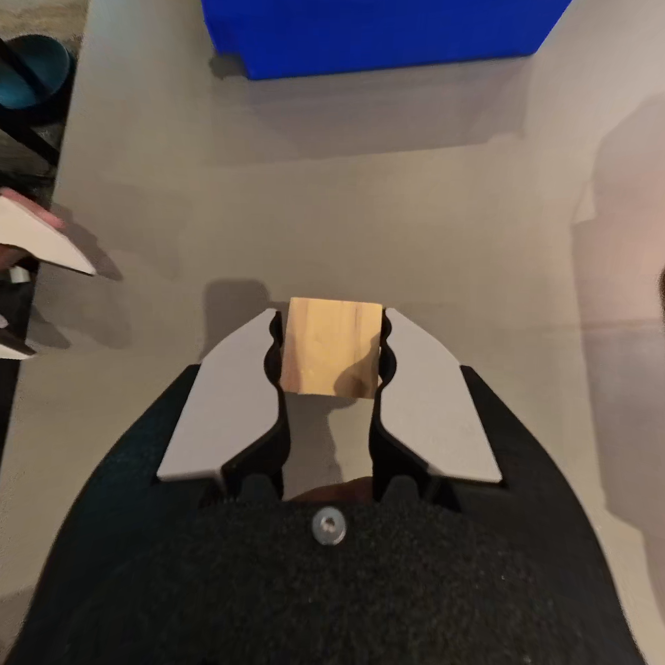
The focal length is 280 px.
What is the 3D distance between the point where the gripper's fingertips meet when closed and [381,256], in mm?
110

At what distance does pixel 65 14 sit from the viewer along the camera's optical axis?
4.124 ft

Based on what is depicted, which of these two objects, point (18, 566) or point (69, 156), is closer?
point (18, 566)

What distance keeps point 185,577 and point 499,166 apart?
31.4 centimetres

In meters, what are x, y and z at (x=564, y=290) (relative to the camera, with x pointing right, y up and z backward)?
(0.182, 0.033, -0.219)

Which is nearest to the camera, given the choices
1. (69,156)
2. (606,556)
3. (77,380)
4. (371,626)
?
(371,626)

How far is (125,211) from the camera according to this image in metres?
0.246

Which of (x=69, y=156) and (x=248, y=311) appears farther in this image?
(x=69, y=156)

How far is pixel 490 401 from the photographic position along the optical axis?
3.10 inches

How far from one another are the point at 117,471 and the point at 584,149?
0.369 meters

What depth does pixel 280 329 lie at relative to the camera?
121mm

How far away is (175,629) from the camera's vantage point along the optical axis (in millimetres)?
38

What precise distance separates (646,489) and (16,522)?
449mm

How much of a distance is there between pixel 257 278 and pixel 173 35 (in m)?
0.273

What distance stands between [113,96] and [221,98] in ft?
0.347

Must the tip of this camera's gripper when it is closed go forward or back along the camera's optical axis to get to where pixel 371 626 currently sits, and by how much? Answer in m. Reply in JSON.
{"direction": "back", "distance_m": 0.104}

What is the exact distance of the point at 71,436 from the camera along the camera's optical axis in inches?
8.41

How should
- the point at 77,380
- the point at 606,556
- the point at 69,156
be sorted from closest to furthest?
the point at 606,556 → the point at 77,380 → the point at 69,156

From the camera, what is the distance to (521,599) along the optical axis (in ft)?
0.135

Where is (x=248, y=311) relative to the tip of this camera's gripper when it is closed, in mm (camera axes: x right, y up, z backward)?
(-68, 7, -83)

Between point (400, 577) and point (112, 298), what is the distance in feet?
0.916

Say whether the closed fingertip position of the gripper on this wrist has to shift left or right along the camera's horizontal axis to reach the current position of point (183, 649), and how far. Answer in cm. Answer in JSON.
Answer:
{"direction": "left", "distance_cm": 1.9}

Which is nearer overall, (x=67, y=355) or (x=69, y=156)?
(x=67, y=355)

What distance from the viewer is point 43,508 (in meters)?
0.205

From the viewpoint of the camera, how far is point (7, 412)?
1.041ft

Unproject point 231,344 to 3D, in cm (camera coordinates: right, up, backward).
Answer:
(-3.6, -0.4, -10.0)

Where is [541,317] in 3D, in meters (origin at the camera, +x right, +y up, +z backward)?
(0.162, 0.012, -0.216)
